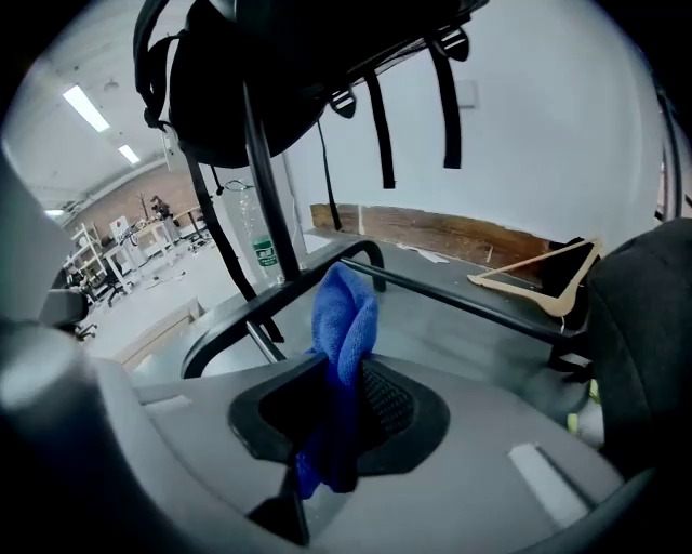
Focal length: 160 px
distance camera to the blue cloth at pixel column 345, row 319 (centimeters):
10.9
camera-to-point at column 288, row 320 distance (centimeters):
38.5
distance the point at column 288, row 320 to the pole at pixel column 269, row 216 (centimeters):
28.5
less depth (the pole at pixel column 269, row 216 vs the point at column 296, row 156):
pole at pixel column 269, row 216
